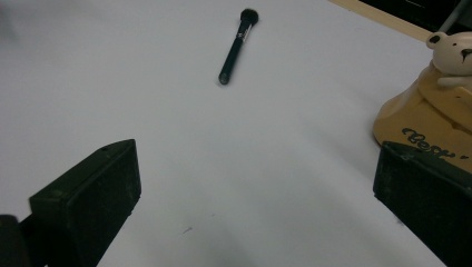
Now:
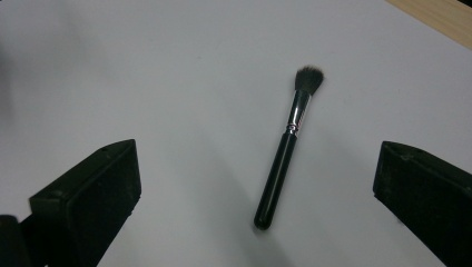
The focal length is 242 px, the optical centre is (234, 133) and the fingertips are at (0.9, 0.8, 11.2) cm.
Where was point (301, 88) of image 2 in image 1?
[244, 17]
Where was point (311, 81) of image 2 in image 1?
[251, 16]
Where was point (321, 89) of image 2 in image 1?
[258, 23]
